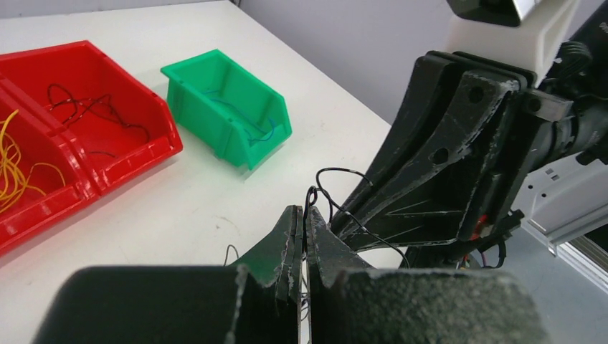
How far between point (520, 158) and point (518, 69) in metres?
0.04

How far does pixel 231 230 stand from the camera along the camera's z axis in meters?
0.41

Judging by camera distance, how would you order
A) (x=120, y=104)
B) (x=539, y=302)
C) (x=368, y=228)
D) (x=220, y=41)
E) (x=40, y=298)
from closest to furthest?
(x=368, y=228), (x=40, y=298), (x=120, y=104), (x=539, y=302), (x=220, y=41)

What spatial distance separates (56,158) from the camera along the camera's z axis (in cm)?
30.9

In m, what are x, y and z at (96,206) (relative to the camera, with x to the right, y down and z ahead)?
(-0.242, 0.036, 0.353)

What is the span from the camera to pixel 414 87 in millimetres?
173

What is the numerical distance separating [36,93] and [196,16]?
420 millimetres

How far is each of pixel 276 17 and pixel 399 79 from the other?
14.44 inches

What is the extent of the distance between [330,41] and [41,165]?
0.65 m

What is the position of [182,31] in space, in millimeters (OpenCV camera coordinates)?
(-260, -299, 641)

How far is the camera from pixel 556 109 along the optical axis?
137mm

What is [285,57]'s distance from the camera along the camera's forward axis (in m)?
0.74

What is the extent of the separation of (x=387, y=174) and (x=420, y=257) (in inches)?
15.15

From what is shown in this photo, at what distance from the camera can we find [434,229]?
0.19m

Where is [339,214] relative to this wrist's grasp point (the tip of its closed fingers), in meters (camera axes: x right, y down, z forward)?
(0.020, 0.005, 0.035)

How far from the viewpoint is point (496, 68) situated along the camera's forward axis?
5.89 inches

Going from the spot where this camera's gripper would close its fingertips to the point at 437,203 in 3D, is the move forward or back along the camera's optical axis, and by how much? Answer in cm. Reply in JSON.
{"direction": "forward", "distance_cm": 3.3}

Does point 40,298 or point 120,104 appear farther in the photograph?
point 120,104

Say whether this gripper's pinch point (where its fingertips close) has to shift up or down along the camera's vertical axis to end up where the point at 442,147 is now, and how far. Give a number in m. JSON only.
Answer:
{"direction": "up", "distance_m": 0.032}

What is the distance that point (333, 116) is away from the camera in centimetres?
66.8

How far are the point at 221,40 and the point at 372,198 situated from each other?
0.63 meters

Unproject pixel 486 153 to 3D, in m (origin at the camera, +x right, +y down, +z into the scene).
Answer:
(0.090, -0.011, 0.156)

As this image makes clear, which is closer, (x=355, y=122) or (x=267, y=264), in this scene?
(x=267, y=264)

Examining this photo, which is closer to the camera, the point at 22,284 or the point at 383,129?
the point at 22,284

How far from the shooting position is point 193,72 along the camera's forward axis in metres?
0.47

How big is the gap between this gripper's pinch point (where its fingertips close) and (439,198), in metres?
0.09

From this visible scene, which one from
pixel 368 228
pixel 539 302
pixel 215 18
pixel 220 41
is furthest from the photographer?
pixel 215 18
